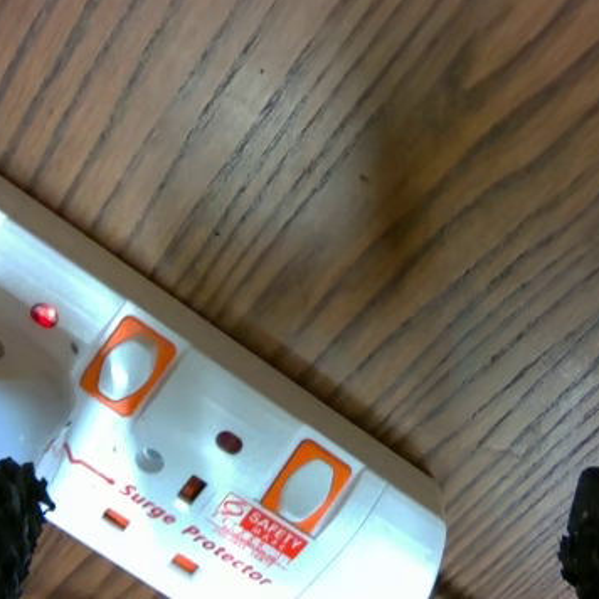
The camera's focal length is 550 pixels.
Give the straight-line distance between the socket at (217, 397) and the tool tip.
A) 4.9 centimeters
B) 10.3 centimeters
A
